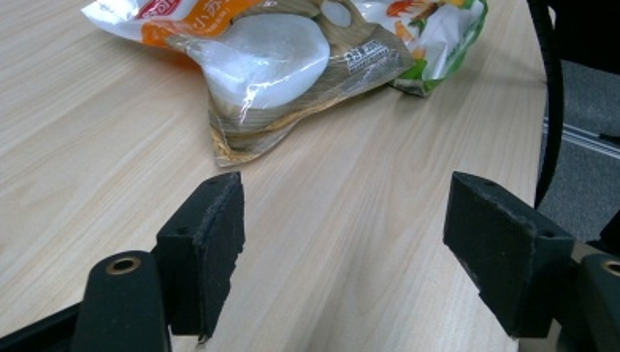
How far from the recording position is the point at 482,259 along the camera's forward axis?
8.4cm

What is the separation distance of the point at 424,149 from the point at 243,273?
0.448 feet

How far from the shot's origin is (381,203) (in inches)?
7.72

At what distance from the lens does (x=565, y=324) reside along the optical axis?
0.066 metres

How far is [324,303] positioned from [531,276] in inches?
4.23

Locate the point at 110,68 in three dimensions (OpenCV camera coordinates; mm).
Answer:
(-151, -81, 260)

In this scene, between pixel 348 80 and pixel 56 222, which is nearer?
pixel 56 222

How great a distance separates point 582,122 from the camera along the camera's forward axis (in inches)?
47.12

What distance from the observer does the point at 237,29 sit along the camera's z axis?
9.44 inches

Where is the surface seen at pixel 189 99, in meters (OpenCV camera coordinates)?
(-0.085, -0.054, 0.243)

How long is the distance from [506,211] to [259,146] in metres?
0.157

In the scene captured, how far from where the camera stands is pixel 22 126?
220 millimetres

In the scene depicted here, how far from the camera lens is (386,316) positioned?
0.159 meters

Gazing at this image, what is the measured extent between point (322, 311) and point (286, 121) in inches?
4.43

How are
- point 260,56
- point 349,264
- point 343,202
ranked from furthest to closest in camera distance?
point 260,56 > point 343,202 > point 349,264

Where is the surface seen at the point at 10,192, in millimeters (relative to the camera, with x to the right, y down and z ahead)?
(-164, 9, 190)

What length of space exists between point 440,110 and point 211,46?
0.163 metres

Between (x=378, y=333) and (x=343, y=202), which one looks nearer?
(x=378, y=333)

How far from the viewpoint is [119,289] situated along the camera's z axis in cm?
6.1

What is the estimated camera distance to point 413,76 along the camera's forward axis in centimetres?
24.1

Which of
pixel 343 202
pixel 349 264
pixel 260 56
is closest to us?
pixel 349 264

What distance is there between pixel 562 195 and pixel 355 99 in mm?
1039
